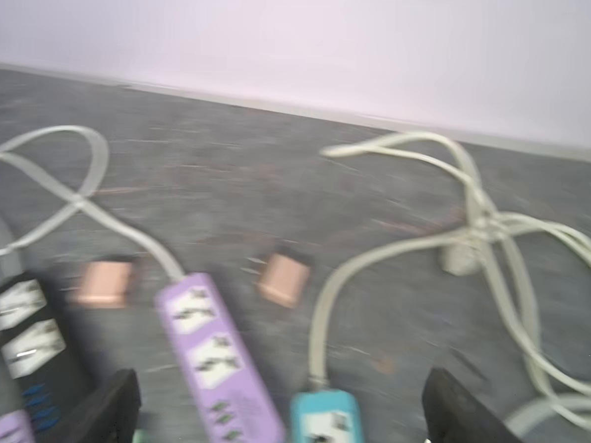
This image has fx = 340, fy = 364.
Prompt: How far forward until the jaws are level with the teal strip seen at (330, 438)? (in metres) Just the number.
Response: 0.09

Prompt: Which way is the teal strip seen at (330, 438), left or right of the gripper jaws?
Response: right

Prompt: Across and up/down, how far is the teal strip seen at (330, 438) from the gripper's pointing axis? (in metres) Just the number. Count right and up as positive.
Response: [0.04, -0.19]

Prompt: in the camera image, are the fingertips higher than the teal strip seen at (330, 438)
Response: yes

